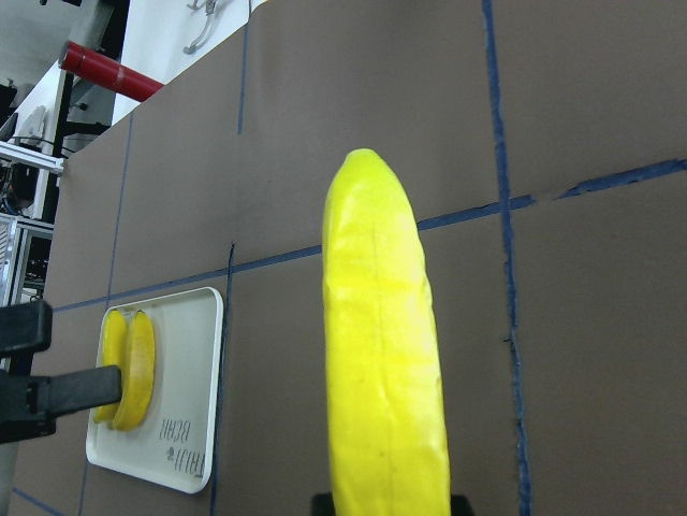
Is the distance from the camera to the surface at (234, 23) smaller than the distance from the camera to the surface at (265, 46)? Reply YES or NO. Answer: NO
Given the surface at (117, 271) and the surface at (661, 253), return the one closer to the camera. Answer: The surface at (661, 253)
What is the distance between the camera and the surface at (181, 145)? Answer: 86.2 centimetres
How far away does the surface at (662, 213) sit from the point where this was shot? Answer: 33.9 centimetres
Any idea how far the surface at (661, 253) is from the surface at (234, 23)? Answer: 94.9 centimetres
